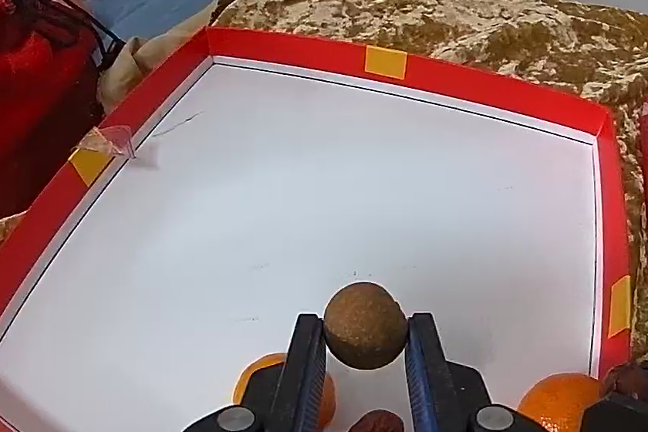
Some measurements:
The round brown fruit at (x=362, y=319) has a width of 2 cm.
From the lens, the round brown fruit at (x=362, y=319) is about 11 cm away.
